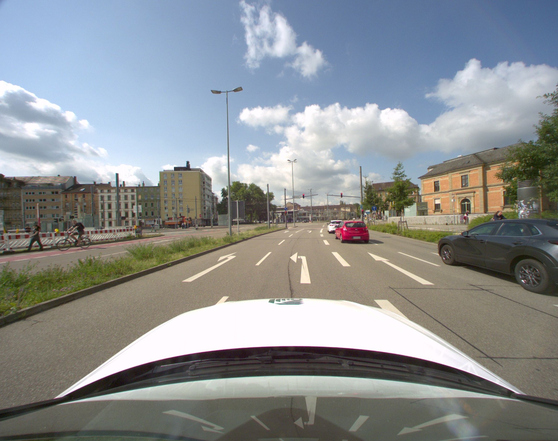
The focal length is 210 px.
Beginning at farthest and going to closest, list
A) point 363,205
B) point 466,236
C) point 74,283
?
point 363,205 > point 466,236 > point 74,283

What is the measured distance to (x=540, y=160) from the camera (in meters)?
6.70

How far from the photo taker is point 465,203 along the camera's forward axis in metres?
46.2

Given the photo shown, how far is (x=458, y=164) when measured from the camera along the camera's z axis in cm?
4461

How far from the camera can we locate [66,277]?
554cm

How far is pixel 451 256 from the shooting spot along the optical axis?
6.84 meters

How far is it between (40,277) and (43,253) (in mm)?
10725

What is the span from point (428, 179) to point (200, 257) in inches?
2302

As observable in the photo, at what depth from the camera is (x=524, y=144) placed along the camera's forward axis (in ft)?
23.3

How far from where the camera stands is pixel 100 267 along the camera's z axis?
5738 mm

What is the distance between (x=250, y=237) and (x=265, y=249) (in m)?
6.91

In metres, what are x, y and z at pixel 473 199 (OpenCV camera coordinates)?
(37.80, -3.86, 41.51)

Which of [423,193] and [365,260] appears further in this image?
[423,193]

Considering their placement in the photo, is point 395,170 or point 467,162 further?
point 467,162

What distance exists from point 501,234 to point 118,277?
9.52 m

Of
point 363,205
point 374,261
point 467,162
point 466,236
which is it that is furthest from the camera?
point 467,162

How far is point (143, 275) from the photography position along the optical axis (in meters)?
5.76

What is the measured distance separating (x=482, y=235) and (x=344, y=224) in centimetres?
806

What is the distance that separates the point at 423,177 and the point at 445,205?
29.1 ft

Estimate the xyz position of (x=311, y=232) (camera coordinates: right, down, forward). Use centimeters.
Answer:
(320, 149, 2363)

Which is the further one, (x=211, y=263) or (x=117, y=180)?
(x=117, y=180)

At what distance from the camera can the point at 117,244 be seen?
15.8m

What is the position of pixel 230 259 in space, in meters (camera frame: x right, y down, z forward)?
(-2.05, 1.55, 8.19)
